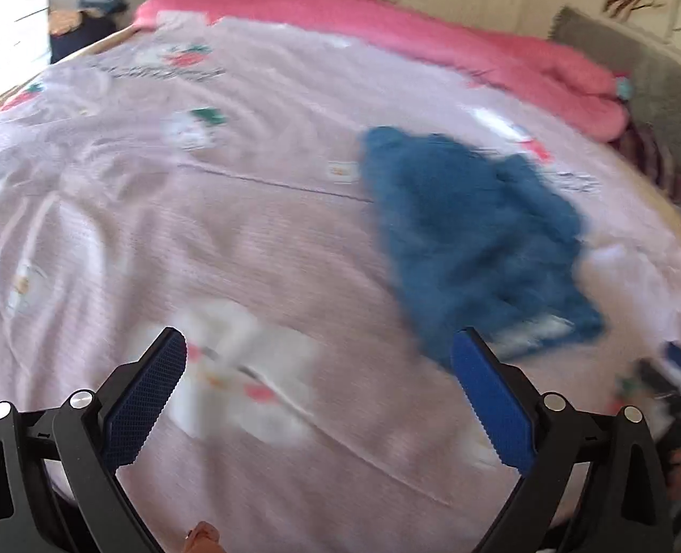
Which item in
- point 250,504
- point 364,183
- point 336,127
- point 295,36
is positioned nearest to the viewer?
point 250,504

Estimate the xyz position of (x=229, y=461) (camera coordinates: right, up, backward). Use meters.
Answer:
(-0.048, -0.085, -0.126)

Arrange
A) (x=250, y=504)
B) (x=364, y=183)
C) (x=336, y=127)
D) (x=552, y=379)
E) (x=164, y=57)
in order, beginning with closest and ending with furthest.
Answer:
(x=250, y=504)
(x=552, y=379)
(x=364, y=183)
(x=336, y=127)
(x=164, y=57)

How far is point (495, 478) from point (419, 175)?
198mm

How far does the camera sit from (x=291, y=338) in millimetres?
166

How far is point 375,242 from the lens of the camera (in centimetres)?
22.3

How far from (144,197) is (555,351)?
0.315 m

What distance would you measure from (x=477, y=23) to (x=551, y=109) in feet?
7.343

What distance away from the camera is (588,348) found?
201 mm

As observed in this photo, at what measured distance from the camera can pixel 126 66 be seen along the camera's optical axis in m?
0.348

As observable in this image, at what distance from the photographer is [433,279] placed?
0.168 metres

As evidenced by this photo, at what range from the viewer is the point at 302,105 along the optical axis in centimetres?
34.0

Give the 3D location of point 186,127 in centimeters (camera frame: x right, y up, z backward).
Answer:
(-14.6, 13.9, -26.4)

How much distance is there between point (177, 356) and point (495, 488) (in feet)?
0.588

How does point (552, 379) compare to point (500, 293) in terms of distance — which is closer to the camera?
point (500, 293)

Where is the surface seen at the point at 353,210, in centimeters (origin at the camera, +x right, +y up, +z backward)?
(1.0, 5.0, -24.2)

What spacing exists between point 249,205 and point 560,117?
0.921 metres

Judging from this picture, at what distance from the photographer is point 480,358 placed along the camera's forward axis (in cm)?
9.4

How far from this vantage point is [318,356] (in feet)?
0.538

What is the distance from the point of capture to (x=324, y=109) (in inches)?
13.54

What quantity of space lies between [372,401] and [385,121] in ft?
1.057

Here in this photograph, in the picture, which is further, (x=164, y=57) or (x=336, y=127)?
(x=164, y=57)

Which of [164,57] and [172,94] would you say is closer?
[172,94]
